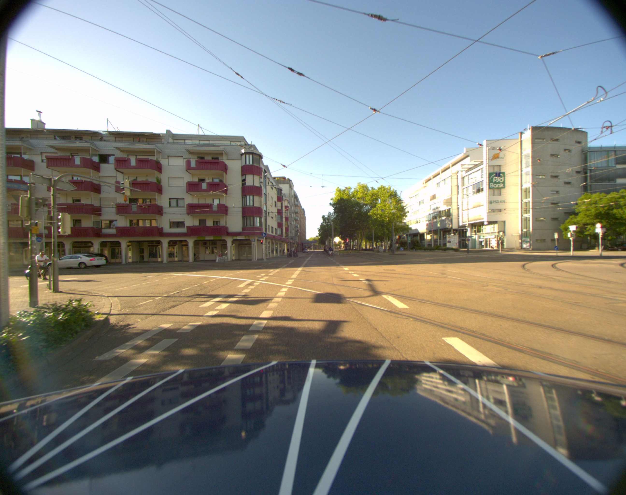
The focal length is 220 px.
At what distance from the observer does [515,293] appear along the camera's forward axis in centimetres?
790

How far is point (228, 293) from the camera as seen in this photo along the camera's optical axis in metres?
8.53

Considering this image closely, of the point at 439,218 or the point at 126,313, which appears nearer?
the point at 126,313

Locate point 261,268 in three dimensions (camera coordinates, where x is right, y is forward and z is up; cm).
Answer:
(-435, 1829, -154)

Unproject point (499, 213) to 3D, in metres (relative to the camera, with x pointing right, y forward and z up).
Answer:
(41.87, 49.79, 8.18)

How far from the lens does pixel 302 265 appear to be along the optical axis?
2004cm

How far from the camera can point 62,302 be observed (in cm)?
760

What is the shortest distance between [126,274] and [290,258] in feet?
65.9

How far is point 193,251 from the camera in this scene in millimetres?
29275

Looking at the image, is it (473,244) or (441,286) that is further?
(473,244)

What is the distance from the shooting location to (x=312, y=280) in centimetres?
1232

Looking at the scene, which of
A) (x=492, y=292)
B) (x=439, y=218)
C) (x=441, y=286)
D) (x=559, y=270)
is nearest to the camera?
(x=492, y=292)

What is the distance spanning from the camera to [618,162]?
45.4 m

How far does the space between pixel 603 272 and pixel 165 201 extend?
1574 inches

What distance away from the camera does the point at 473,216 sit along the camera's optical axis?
181ft

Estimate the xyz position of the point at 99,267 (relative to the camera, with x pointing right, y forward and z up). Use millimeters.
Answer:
(-23182, 23707, -1929)

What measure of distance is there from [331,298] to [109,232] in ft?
111

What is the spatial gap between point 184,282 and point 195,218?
20.6 meters

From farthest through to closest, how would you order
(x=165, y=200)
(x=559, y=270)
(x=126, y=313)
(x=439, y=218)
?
(x=439, y=218) > (x=165, y=200) > (x=559, y=270) > (x=126, y=313)

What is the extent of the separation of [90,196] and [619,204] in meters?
81.2

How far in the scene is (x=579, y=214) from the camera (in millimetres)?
39932

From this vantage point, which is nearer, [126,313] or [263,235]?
[126,313]

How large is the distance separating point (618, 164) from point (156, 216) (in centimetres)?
8603
